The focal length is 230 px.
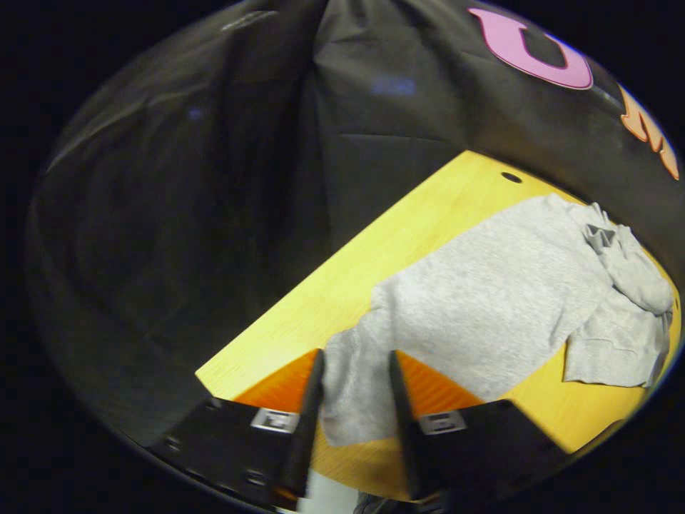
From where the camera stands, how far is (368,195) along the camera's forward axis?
0.70 meters

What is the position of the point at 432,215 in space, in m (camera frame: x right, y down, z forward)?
(0.115, -0.061, 0.274)

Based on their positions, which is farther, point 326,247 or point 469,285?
point 326,247

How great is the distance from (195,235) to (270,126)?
0.33 meters

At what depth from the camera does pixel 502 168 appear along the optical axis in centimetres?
45.2

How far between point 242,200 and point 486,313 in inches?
20.85

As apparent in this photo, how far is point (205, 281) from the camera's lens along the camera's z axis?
470 mm

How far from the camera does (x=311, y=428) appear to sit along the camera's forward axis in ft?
0.21

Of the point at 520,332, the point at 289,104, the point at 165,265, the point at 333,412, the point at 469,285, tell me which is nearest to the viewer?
the point at 333,412

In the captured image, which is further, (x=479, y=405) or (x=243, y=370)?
(x=243, y=370)

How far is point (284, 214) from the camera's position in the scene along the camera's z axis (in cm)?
63.6

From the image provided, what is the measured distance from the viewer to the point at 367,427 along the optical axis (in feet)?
0.29

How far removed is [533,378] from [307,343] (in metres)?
0.18

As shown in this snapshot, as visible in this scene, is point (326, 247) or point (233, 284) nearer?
point (233, 284)

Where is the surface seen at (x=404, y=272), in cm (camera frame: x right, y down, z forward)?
(5.2, 1.5, 18.8)

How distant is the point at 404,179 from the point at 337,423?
66.3 centimetres

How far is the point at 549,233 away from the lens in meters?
0.21

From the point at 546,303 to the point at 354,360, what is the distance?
17.7 cm

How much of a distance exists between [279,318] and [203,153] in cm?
39.5

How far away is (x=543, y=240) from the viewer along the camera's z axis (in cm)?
20.3

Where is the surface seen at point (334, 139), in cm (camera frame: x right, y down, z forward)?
(-3.0, -39.0, 58.8)

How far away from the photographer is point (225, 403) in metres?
0.06

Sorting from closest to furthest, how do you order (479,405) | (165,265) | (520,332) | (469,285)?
(479,405), (520,332), (469,285), (165,265)
